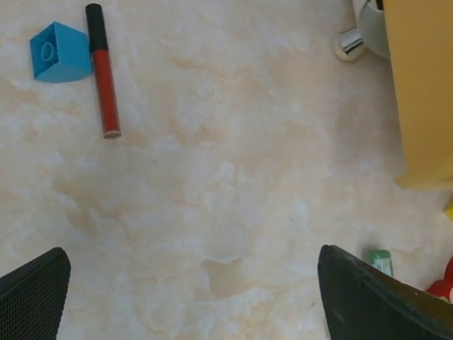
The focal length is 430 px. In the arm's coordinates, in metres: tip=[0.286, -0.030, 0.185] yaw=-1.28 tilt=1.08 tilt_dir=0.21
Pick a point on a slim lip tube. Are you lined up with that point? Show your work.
Slim lip tube: at (100, 53)
Going straight down, the gripper lands at: (159, 275)
Gap right in the image: about -0.049 m
Gap up in the image: about 0.162 m
Image right, in the arm's axes = (cos(yaw), sin(yaw)) = (cos(-1.28), sin(-1.28)) = (0.287, -0.958)
Image up, in the arm's axes = (-sin(yaw), cos(yaw)) = (0.958, 0.287)
Move = gap right * image right + gap up * image up = -0.049 * (0.287, -0.958) + 0.162 * (0.958, 0.287) = (0.141, 0.093) m
New position = tip + move = (0.286, -0.030) + (0.141, 0.093) = (0.427, 0.063) m
Length of the move = sqrt(0.141^2 + 0.093^2) = 0.169 m
Lined up (within 0.02 m)? 0.169 >= 0.02, so no
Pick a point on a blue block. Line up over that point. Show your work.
Blue block: at (61, 61)
Going straight down, the gripper lands at: (159, 275)
Gap right in the image: about -0.073 m
Gap up in the image: about 0.144 m
Image right, in the arm's axes = (cos(yaw), sin(yaw)) = (cos(-1.28), sin(-1.28)) = (0.287, -0.958)
Image up, in the arm's axes = (-sin(yaw), cos(yaw)) = (0.958, 0.287)
Move = gap right * image right + gap up * image up = -0.073 * (0.287, -0.958) + 0.144 * (0.958, 0.287) = (0.117, 0.111) m
New position = tip + move = (0.286, -0.030) + (0.117, 0.111) = (0.403, 0.081) m
Length of the move = sqrt(0.117^2 + 0.111^2) = 0.161 m
Already lined up (within 0.02 m)? 0.161 >= 0.02, so no
